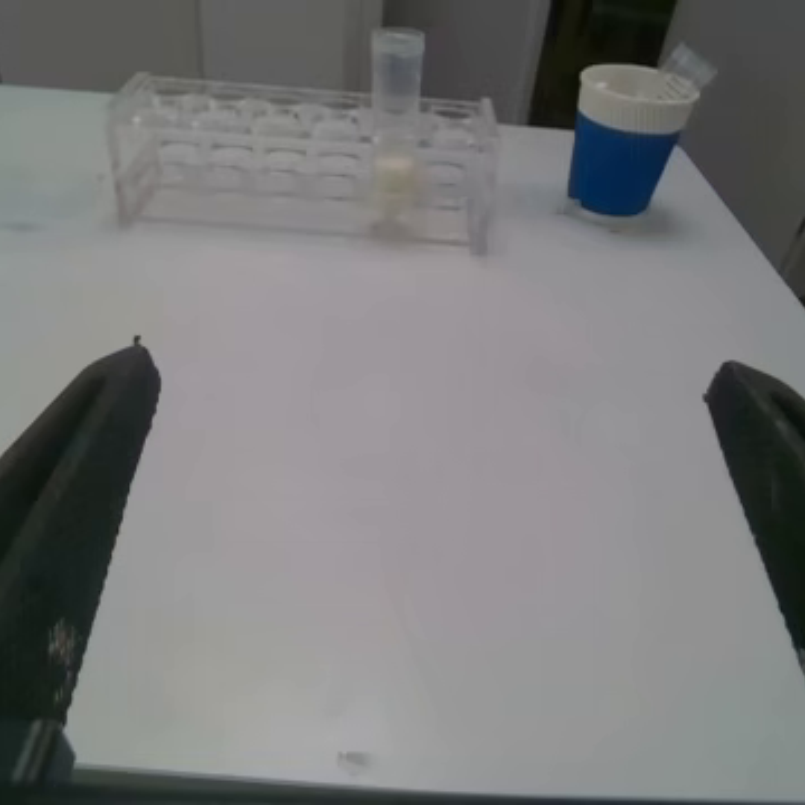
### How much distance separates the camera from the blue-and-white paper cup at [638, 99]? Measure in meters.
Roughly 0.450 m.

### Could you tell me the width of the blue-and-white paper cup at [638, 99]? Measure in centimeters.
Roughly 6.4 cm.

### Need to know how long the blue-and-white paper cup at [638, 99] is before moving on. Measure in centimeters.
Roughly 10.1 cm.

